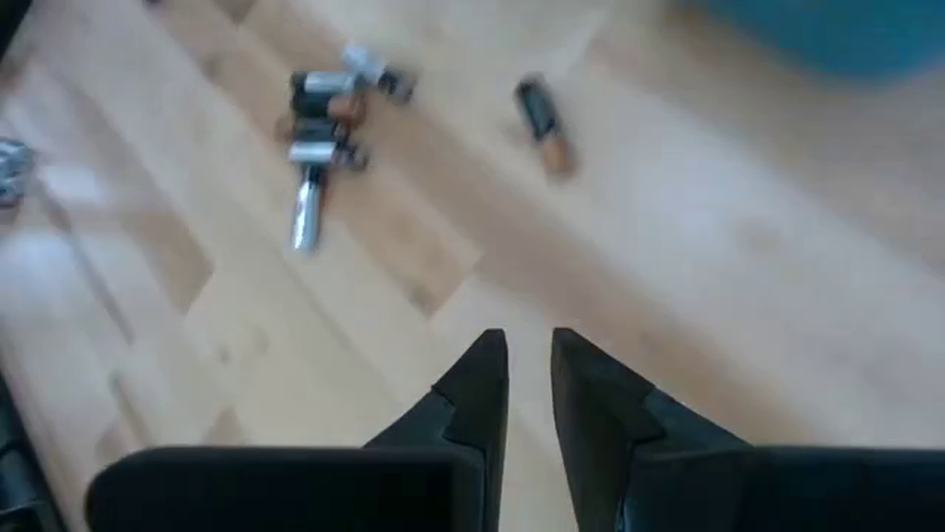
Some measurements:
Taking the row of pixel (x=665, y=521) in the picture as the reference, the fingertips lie above it.
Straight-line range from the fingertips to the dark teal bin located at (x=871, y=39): 7.6 inches.
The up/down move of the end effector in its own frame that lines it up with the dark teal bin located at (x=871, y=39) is 3.0 inches up.
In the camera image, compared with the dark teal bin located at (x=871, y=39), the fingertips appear lower.
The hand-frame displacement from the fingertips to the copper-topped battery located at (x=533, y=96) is 0.6 inches right, 2.1 inches up and 5.8 inches forward.
